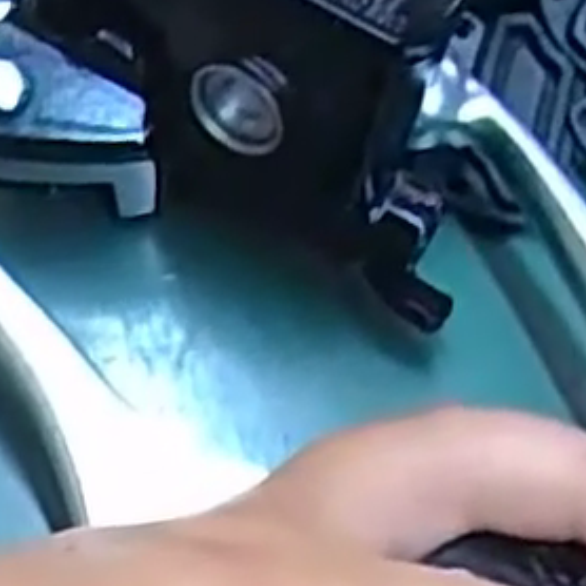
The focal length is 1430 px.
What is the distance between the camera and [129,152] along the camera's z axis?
25.1 centimetres

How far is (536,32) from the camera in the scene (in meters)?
0.292

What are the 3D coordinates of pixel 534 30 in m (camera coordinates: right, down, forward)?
(0.050, -0.054, 0.292)

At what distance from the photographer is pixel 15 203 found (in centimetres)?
27.1

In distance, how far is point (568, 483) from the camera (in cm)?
17.0

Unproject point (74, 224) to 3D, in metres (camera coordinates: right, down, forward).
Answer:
(-0.042, -0.013, 0.276)

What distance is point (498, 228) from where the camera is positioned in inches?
11.10

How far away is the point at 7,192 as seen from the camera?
0.268 m

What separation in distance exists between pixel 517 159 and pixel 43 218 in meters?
0.091

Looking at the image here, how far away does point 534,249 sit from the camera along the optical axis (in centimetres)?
28.2

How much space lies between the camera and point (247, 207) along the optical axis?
0.911ft

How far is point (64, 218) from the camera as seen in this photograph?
27.4 centimetres

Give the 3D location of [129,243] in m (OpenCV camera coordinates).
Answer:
(-0.032, -0.010, 0.279)
